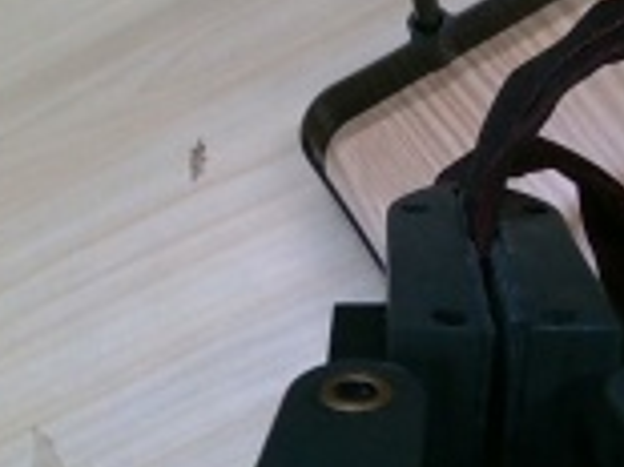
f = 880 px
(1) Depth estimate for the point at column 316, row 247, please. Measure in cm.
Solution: 28.5 centimetres
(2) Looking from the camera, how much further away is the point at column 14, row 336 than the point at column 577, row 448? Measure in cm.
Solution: 21.8 centimetres
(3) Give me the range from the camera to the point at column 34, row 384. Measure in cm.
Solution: 29.1 centimetres
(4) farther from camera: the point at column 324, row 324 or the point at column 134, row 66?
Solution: the point at column 134, row 66
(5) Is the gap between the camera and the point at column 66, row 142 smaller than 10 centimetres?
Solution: no
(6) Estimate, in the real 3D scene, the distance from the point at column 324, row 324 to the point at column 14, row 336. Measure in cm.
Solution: 10.6 centimetres
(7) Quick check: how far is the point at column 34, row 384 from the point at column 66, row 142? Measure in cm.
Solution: 9.0 centimetres
